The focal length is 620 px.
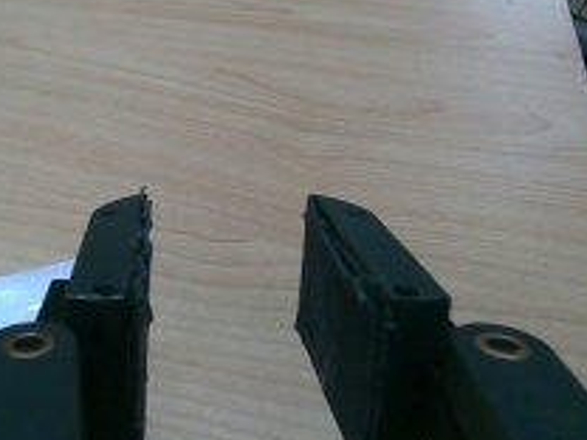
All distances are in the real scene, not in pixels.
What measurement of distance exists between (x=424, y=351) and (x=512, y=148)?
206 millimetres

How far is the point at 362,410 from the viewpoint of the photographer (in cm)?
8.3

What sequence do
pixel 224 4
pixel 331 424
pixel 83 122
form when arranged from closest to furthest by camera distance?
pixel 331 424
pixel 83 122
pixel 224 4

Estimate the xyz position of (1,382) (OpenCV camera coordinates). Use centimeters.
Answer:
(-3.0, 1.7, 5.9)

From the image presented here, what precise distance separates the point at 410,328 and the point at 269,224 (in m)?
0.149

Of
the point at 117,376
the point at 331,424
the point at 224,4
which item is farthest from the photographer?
the point at 224,4

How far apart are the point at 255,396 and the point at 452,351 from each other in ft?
0.377

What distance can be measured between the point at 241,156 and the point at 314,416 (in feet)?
0.354

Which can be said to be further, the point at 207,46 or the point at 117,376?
the point at 207,46

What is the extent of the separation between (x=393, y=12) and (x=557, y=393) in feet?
0.952

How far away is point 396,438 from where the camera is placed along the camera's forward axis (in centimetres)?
8.3

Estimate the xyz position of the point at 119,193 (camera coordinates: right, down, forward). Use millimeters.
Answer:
(-66, -10, 225)

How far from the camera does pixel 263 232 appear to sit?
0.728 ft

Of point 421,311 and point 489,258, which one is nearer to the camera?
point 421,311

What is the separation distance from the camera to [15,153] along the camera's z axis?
0.232 meters

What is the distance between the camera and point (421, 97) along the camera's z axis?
28.4cm

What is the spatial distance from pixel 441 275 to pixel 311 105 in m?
0.095

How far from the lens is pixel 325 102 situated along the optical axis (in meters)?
0.274

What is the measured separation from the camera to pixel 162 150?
0.243m

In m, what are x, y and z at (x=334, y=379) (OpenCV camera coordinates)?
(0.006, 0.023, 0.093)

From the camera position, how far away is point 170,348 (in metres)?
0.186

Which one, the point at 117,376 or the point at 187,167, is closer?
the point at 117,376

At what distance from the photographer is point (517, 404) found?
66 millimetres
